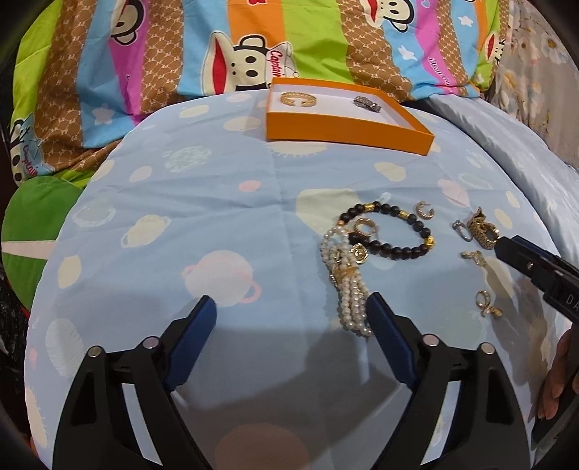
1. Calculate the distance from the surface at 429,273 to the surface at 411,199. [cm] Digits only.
7.5
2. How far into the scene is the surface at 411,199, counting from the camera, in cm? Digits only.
17.7
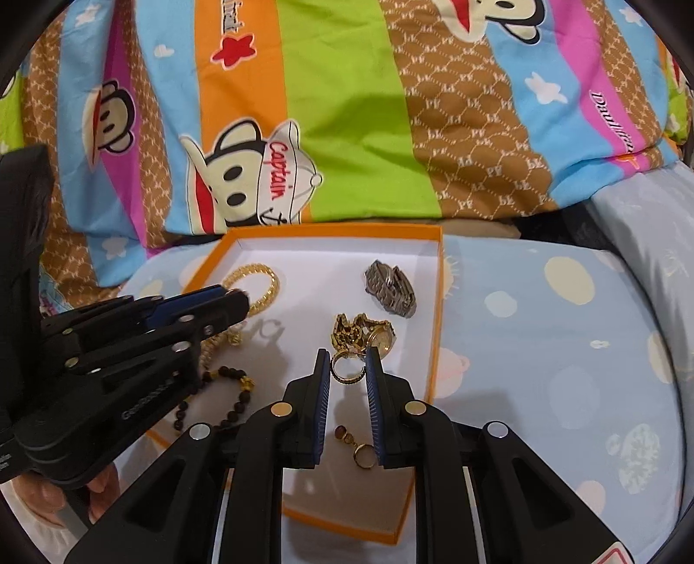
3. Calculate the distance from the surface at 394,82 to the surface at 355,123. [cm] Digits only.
7.3
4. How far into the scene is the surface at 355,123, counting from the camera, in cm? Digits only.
27.8
